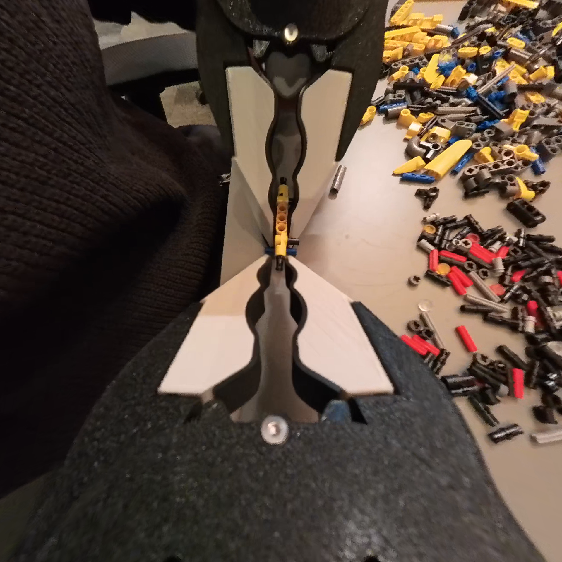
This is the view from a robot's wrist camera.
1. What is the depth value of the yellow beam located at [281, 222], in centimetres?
16.0
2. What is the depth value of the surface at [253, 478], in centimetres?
4.5
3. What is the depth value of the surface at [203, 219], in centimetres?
22.0
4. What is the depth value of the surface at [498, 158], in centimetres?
17.7
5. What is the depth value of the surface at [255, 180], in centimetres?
14.5
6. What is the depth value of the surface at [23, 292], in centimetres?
11.7
